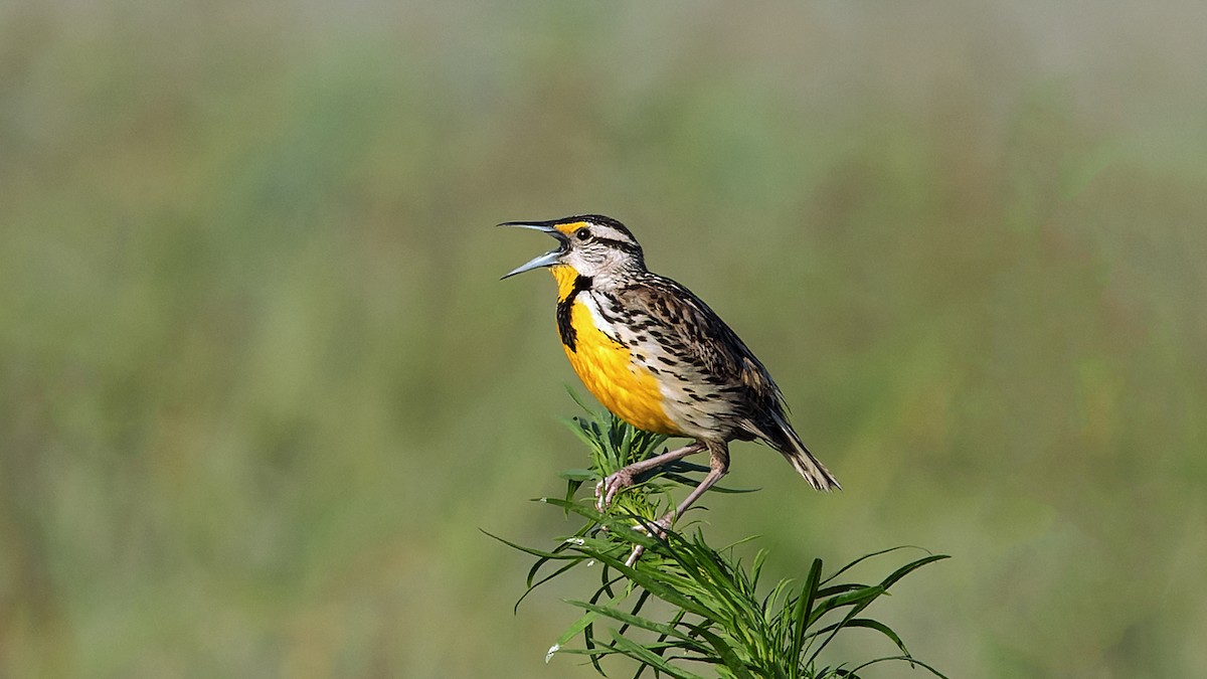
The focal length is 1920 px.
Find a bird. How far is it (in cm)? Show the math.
Pixel: (660, 356)
Opposite edges: (535, 221), (820, 490)
Span in pixels = sqrt((820 - 535)^2 + (490 - 221)^2) = 392 px
True span: about 18.0 cm
Depth = focal length * true span / span in pixels = 1920 * 18.0 / 392 = 88.2 cm
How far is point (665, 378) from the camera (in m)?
0.846
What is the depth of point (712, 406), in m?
0.864
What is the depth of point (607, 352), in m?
0.859
